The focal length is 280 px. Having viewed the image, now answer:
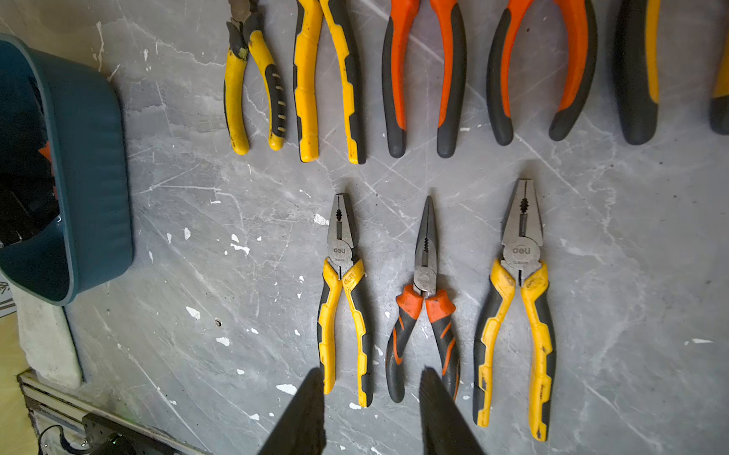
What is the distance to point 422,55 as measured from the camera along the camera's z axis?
0.634ft

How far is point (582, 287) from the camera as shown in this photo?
0.190m

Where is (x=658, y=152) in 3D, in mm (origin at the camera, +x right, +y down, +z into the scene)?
(168, -40, 161)

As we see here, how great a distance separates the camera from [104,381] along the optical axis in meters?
0.441

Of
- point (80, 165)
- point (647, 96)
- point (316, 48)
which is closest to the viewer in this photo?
point (647, 96)

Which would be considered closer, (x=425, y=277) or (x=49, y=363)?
(x=425, y=277)

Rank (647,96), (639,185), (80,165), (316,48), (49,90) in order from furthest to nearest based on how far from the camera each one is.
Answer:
(80,165), (49,90), (316,48), (639,185), (647,96)

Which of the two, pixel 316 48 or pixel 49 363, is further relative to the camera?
pixel 49 363

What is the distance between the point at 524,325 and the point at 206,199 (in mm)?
304

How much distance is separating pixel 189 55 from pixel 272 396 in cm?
33.3

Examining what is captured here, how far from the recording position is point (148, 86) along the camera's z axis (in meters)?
0.286

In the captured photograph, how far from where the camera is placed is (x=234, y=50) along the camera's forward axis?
228 millimetres

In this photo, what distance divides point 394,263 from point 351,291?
0.041 meters

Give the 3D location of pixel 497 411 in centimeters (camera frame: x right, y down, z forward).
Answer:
(10.6, 13.7, 23.0)

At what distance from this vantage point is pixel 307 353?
0.939 ft

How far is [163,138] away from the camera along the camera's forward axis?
0.963ft

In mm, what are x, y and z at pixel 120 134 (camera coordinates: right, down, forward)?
(-264, -94, 307)

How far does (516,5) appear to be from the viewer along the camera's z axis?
0.508 ft

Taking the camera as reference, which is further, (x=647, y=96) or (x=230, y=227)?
(x=230, y=227)

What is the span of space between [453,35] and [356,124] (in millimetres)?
79

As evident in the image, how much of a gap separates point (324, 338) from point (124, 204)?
27.0 cm

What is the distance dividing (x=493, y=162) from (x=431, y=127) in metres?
0.048

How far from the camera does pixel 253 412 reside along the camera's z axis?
0.332 m
